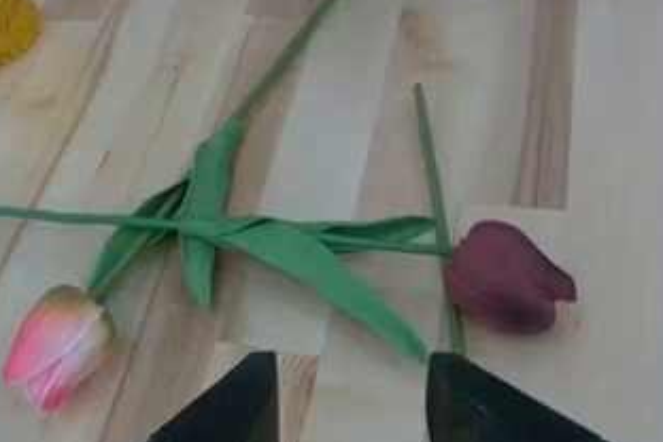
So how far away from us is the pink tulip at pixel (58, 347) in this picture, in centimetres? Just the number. 26.1
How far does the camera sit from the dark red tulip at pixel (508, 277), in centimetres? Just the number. 24.4
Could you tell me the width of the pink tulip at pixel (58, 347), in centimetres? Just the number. 4.3
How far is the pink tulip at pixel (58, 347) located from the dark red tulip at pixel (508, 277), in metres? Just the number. 0.168
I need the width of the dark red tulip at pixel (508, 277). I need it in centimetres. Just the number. 4.5
